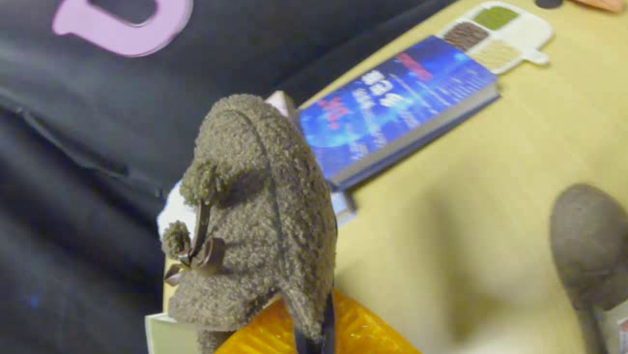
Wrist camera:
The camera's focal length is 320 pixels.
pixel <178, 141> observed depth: 849 mm
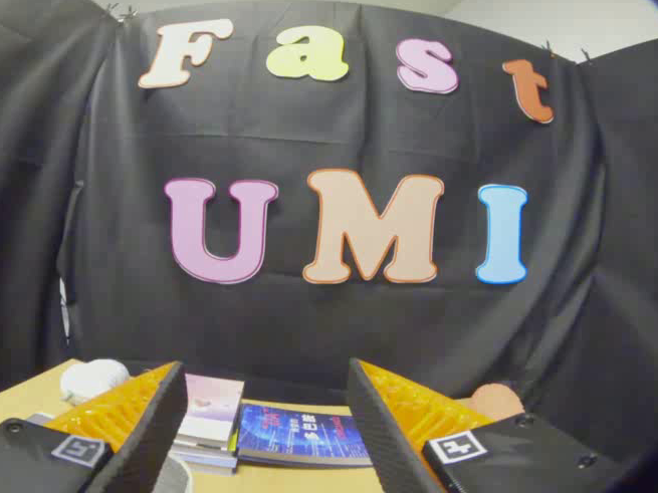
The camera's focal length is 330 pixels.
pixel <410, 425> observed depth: 90 mm
